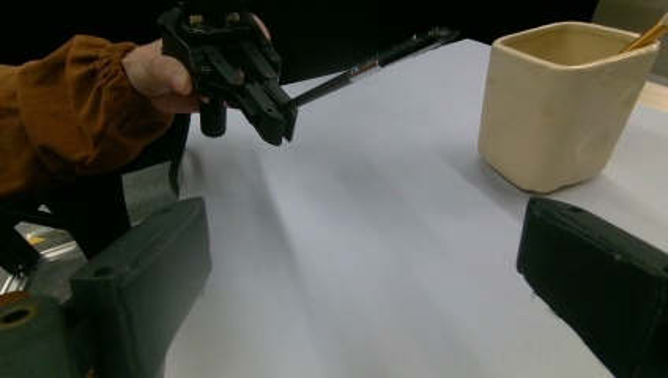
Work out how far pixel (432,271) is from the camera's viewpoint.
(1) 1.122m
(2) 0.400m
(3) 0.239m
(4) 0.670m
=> 3
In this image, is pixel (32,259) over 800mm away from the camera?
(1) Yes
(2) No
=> 1
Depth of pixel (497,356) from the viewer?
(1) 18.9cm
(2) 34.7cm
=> 1
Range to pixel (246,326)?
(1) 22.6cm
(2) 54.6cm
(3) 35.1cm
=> 1
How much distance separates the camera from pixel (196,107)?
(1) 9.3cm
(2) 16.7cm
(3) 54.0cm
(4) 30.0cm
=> 4
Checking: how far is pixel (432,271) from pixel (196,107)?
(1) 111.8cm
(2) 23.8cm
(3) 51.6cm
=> 2
